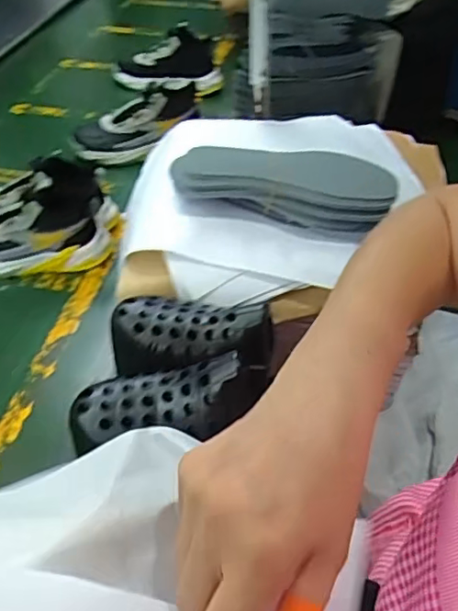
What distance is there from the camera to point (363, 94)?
1566 millimetres

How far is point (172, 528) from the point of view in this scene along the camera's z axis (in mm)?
274

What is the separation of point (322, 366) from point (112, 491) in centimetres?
12.2

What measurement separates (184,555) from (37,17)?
94.28 inches

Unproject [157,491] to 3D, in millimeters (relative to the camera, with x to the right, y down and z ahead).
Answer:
(-37, 96, 286)

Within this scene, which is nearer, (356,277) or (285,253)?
(356,277)

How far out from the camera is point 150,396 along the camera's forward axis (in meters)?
0.46

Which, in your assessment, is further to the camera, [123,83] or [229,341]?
[123,83]

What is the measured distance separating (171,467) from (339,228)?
403 mm

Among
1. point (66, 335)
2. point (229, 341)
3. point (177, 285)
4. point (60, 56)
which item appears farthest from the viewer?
point (60, 56)

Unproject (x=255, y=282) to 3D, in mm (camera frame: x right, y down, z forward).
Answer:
(29, -24, 601)

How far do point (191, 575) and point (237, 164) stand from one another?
19.54 inches

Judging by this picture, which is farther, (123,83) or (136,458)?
(123,83)

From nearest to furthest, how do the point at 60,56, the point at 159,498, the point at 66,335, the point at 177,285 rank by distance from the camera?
the point at 159,498
the point at 177,285
the point at 66,335
the point at 60,56

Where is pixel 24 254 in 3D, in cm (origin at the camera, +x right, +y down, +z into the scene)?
(-33.9, -8.3, 93.8)

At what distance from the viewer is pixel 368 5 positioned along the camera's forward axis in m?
1.38

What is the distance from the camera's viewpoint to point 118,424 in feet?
1.47

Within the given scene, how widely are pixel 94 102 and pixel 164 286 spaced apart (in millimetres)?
1024

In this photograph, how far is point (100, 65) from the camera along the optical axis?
5.121ft

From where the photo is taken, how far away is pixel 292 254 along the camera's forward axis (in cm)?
62.3

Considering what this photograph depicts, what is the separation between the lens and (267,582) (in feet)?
0.68

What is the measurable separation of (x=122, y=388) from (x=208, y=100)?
36.65 inches

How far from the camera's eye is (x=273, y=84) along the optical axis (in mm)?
1111
